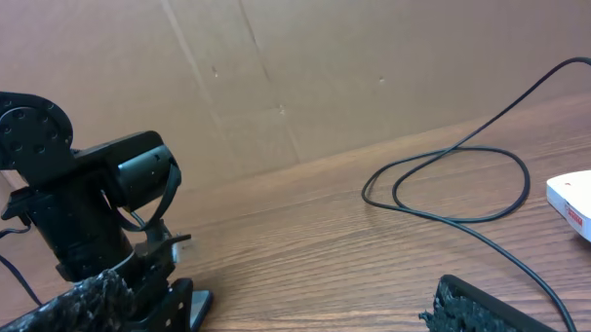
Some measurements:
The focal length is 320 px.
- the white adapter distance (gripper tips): 34.2 centimetres.
